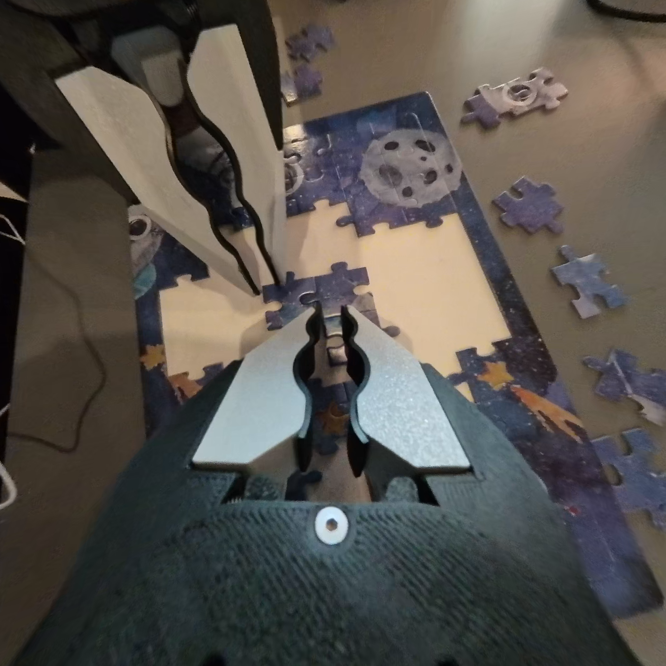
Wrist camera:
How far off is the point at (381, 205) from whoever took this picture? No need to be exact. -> Estimated at 7 inches.
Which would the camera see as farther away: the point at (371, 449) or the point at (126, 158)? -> The point at (126, 158) is more distant.
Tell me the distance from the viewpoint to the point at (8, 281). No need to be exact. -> Close to 7 inches.
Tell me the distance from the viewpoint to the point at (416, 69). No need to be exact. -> Estimated at 8 inches.
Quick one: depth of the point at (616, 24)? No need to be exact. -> Approximately 8 inches.
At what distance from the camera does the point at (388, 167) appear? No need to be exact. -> I'd estimate 7 inches.
